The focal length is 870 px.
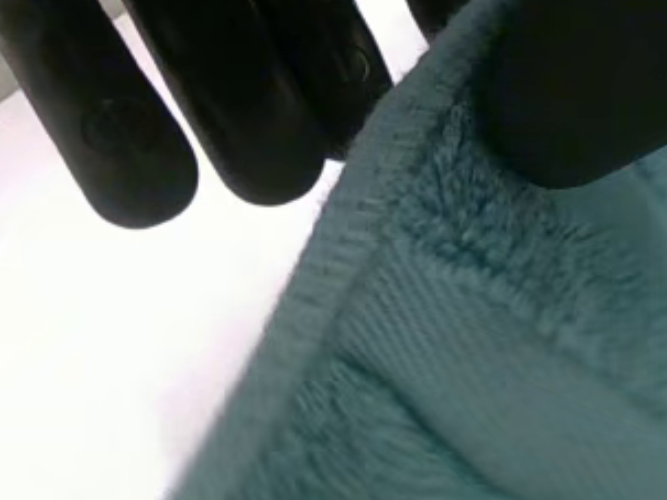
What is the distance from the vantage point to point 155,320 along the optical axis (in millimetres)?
361

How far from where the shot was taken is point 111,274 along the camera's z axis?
0.40 meters

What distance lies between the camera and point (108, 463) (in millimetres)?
310

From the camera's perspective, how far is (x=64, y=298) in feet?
1.33

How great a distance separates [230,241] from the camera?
373 mm

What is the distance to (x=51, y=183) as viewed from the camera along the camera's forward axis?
514 millimetres

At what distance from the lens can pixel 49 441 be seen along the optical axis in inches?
13.10

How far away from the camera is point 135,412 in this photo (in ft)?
1.06
